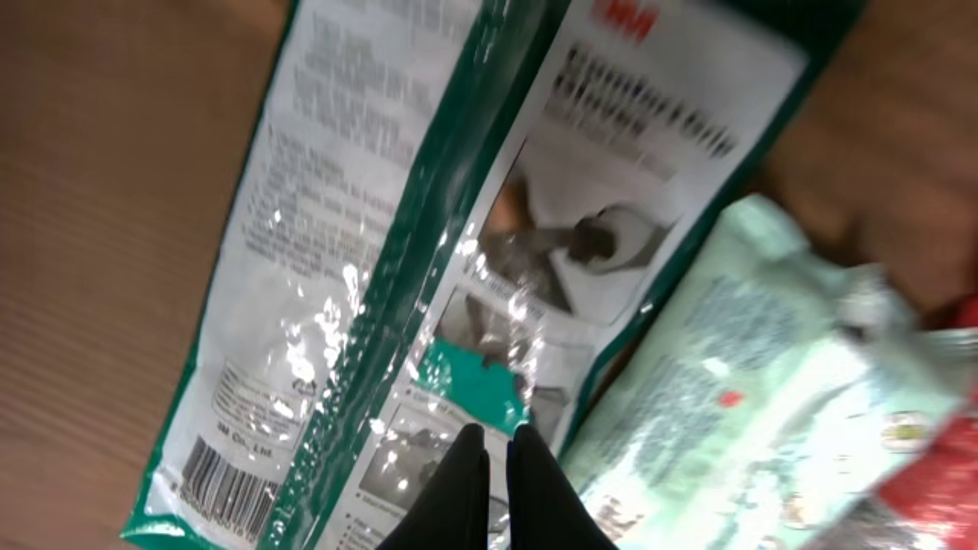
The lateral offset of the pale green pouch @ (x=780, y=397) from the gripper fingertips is 8.0 cm to the right.
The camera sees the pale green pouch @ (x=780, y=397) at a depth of 13.6 cm.
